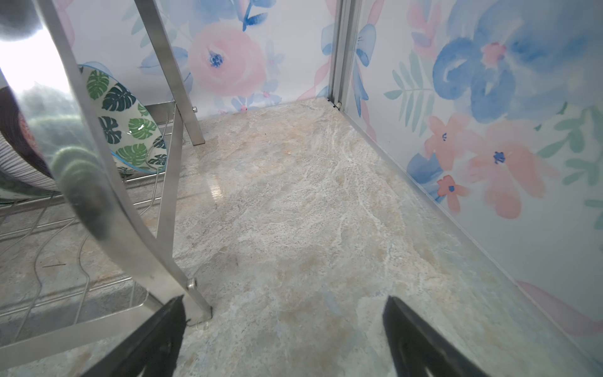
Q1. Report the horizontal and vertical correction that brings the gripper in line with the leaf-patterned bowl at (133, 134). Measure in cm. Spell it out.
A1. left by twenty-one centimetres, up by two centimetres

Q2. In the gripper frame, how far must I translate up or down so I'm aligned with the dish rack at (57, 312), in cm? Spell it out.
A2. down by ten centimetres

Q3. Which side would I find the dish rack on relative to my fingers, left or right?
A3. left

